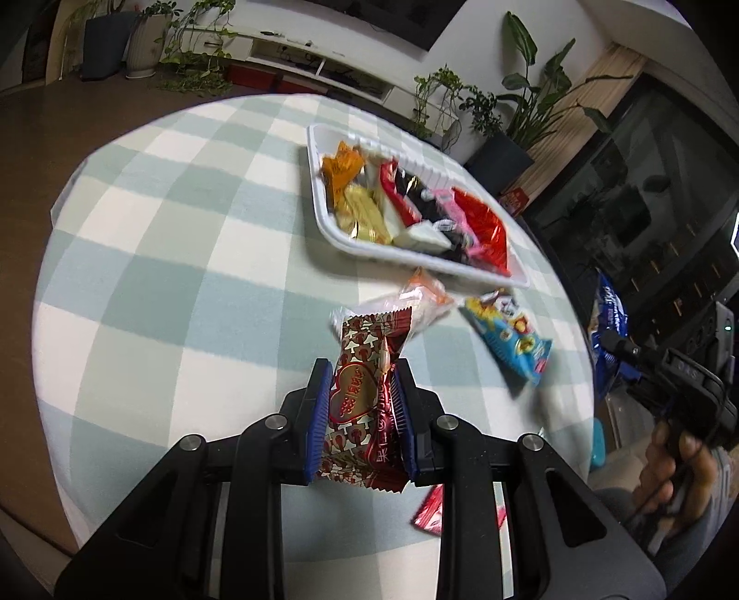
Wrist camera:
Q1. Is the red-and-gold heart-print snack packet seen at column 367, row 392 nearer the camera than the low TV cabinet seen at column 300, row 60 is?
A: Yes
B: No
A1. A: Yes

Q2. Taking depth into account, what's the distance between the point at column 558, row 230 and the light-blue cartoon packet seen at column 512, row 341?
A: 201.3 cm
B: 314.3 cm
C: 128.9 cm
D: 490.8 cm
A2. B: 314.3 cm

Q3. i need the depth for the round table seen at column 161, row 277
A: 9.0 cm
B: 5.4 cm
C: 24.5 cm
D: 14.8 cm
A3. D: 14.8 cm

Q4. what depth is the red packet seen at column 429, row 510 at
A: 27.8 cm
B: 13.7 cm
A4. B: 13.7 cm

Q5. Is the white tray seen at column 415, row 258 nearer than 50 cm to the camera or not?
A: Yes
B: No
A5. A: Yes

Q6. I want to know how far the point at column 558, row 230 is from the camera.
A: 387.7 cm
B: 252.4 cm
C: 164.3 cm
A6. B: 252.4 cm

Q7. Tell me how far into the scene the light-blue cartoon packet seen at column 512, row 341 sits, measured from the camera.
A: 91.9 cm
B: 179.9 cm
C: 24.0 cm
D: 47.0 cm
A7. C: 24.0 cm

